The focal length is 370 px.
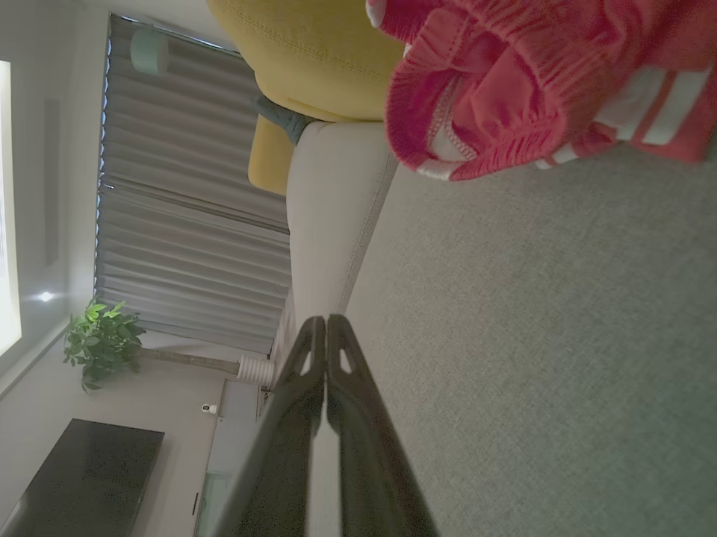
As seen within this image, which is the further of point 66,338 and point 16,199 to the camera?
point 66,338

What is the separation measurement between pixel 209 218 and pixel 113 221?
0.990m

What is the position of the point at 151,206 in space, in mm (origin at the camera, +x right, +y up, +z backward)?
(-2103, 642, -3608)

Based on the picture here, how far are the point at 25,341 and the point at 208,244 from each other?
1972 mm

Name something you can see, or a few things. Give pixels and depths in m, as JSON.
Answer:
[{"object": "garment", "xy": [515, 83], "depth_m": 0.151}]

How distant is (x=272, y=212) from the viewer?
12.679 ft

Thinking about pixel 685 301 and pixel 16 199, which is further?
pixel 16 199

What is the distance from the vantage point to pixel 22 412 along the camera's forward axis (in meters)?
2.538

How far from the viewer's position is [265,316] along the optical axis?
13.997 feet

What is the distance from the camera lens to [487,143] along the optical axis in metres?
0.182

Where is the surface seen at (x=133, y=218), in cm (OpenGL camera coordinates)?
(-231.6, 52.0, -361.3)

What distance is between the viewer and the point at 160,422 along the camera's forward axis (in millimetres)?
2917

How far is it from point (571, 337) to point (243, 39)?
0.561m

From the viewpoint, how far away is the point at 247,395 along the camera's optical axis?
3.148m

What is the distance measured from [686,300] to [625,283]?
0.068ft

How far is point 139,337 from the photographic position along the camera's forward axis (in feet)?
11.891

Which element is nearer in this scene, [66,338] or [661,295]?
[661,295]

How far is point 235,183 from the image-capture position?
12.146ft
